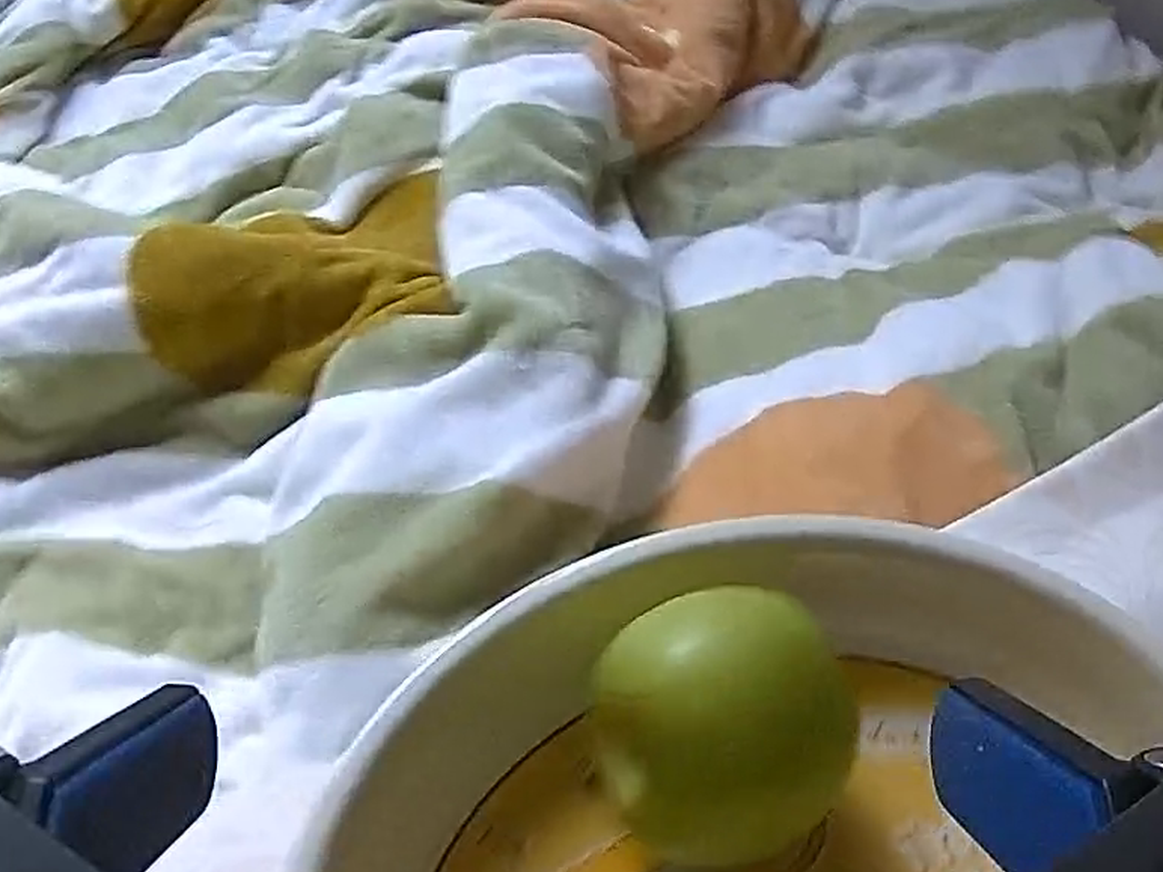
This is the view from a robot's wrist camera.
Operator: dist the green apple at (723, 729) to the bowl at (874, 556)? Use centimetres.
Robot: ~6.0 centimetres.
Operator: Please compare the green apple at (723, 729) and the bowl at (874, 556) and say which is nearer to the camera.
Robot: The green apple.
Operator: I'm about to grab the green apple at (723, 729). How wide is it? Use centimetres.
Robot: ~4.8 centimetres.
